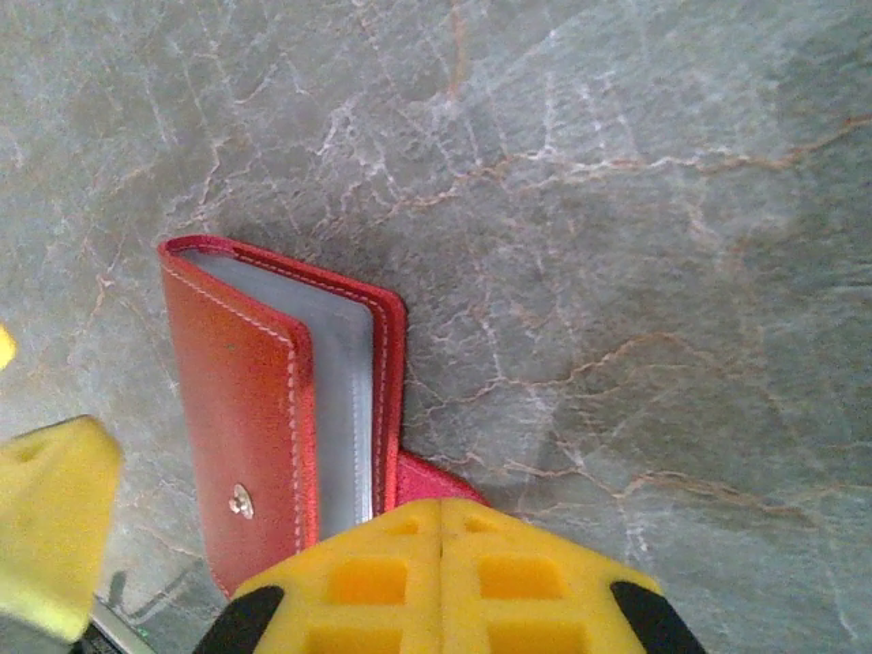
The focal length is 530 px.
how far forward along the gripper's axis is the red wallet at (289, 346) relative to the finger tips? About 1.5cm
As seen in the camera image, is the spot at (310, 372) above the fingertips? Yes
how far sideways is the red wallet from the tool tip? Left: 2.7cm
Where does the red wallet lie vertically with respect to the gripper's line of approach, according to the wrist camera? Up: 2.7cm
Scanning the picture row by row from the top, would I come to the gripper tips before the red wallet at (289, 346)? No
